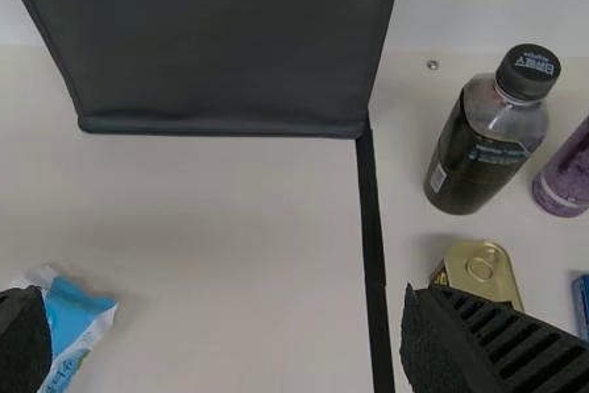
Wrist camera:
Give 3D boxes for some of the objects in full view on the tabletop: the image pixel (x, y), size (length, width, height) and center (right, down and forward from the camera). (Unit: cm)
1. dark plastic bottle: [497, 121]; [6.3, 5.8, 16.3]; [15.8, -4.0, 45.9] cm

